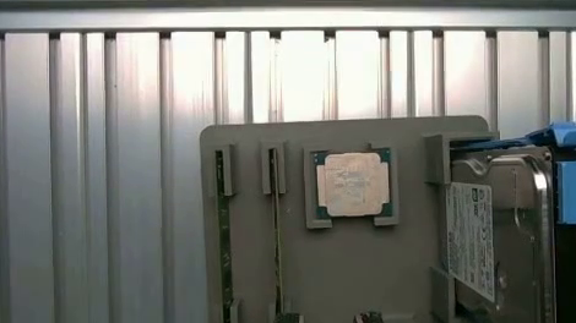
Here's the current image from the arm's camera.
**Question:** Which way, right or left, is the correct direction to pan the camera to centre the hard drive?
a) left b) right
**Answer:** b

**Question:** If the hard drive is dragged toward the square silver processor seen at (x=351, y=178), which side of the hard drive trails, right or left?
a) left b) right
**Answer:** b

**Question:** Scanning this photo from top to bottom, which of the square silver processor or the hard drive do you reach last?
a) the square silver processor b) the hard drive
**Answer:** b

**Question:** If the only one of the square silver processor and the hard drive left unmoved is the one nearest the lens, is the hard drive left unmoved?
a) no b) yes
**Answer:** b

